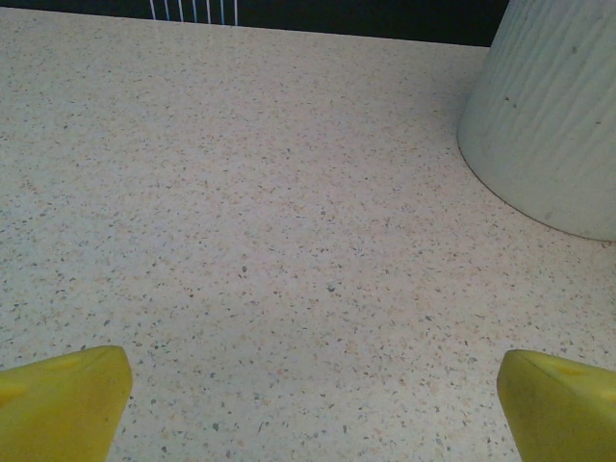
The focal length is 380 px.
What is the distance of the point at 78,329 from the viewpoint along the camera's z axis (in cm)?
23.2

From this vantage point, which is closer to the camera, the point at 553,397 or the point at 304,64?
the point at 553,397

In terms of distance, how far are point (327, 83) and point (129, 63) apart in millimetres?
233

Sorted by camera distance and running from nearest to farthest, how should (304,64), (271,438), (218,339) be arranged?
(271,438)
(218,339)
(304,64)

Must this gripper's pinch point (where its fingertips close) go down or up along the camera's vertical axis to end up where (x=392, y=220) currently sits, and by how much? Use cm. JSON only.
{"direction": "up", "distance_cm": 4.2}

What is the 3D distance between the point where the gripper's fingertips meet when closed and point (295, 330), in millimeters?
158

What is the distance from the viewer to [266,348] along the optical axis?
0.24 meters

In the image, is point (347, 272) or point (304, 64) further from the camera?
point (304, 64)

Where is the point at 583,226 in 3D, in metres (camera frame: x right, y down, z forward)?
(0.239, -0.003, 0.321)

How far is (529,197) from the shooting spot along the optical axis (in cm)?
32.7

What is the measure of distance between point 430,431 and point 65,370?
0.678 ft

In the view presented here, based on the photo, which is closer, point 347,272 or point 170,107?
point 347,272

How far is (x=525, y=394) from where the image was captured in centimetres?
8.3

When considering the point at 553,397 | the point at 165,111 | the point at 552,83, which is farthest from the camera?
the point at 165,111

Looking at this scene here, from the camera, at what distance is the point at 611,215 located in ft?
1.00

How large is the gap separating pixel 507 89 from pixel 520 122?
0.03 m

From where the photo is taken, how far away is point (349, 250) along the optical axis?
11.60 inches

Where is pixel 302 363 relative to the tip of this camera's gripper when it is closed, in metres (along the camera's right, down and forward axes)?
(-0.005, 0.049, 0.142)

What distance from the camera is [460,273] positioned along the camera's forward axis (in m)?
0.29

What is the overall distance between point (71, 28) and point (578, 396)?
0.60 m

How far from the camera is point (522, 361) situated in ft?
0.28

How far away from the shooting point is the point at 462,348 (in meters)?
0.25

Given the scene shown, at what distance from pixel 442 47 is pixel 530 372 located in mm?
577

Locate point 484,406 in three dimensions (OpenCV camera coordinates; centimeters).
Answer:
(10.9, 10.9, 23.0)

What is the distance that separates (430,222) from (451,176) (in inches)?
2.82

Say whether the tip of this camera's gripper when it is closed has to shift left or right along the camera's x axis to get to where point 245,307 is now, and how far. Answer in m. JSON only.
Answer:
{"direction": "left", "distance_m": 0.043}

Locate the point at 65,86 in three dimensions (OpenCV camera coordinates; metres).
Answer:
(-0.255, -0.152, 0.390)
